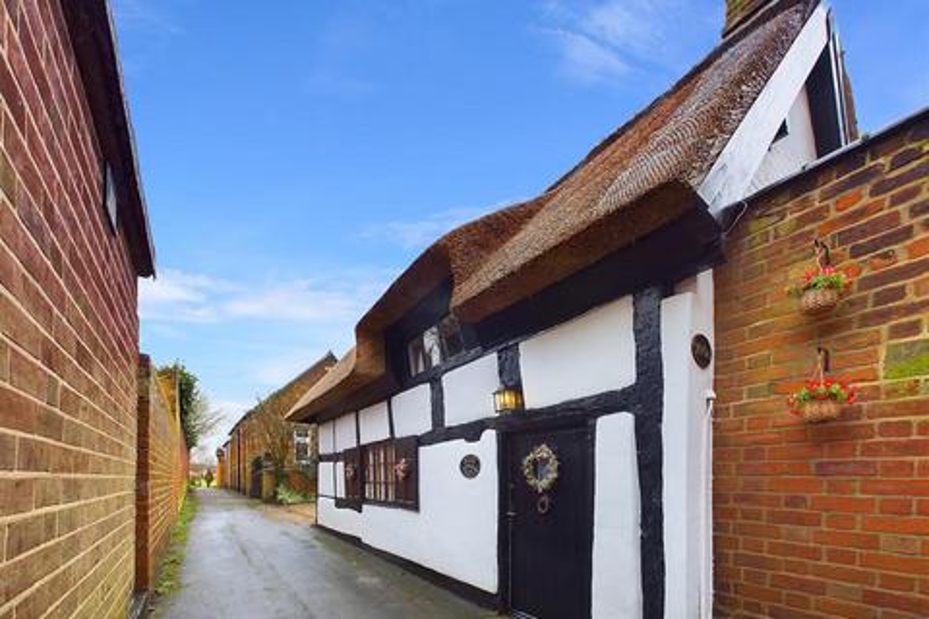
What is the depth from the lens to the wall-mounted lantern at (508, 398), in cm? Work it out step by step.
Edges: (493, 399), (523, 399)
True size across the line of sight ≈ 26.3 cm
Size in pixels = 523 - 493 = 30 px
Focal length ≈ 690 px
Depth = focal length · true size / size in pixels = 690 · 26.3 / 30 = 604.9 cm
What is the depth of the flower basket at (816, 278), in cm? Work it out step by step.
Edges: (828, 245), (798, 307)
True size across the line of sight ≈ 32.2 cm
Size in pixels = √((828 - 798)² + (307 - 245)²) = 69 px
Depth = focal length · true size / size in pixels = 690 · 32.2 / 69 = 322.0 cm
